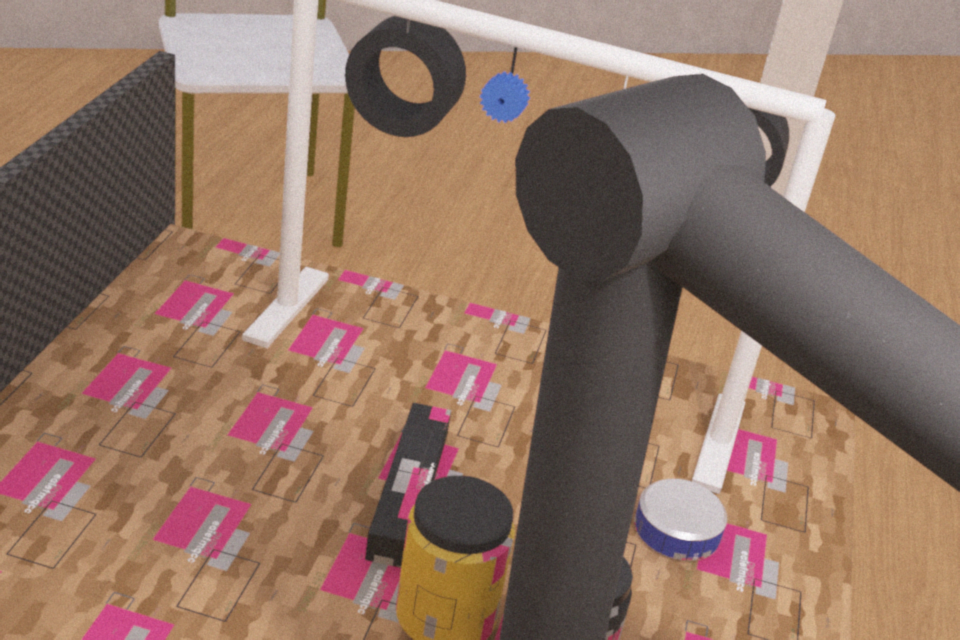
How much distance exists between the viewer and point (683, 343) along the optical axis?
3.107 meters

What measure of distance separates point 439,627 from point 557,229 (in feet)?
1.641

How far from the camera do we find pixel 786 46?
10.891ft

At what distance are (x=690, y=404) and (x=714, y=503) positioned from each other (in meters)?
0.206

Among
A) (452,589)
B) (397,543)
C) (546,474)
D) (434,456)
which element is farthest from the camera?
(434,456)

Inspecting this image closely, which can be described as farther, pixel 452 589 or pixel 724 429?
pixel 724 429

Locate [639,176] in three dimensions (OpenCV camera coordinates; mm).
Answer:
(77, -69, 608)

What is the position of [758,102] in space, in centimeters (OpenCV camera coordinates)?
(25.1, -19.6, 114.4)

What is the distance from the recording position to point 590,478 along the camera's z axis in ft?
2.422

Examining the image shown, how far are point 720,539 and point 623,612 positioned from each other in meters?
0.243

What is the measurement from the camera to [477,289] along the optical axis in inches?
125.27

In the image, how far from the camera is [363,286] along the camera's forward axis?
1.521m

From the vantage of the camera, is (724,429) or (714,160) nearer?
(714,160)

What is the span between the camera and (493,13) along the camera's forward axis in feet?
14.431

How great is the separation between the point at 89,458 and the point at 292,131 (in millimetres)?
389

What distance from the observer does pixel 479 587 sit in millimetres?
1030

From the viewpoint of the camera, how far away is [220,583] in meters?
1.102
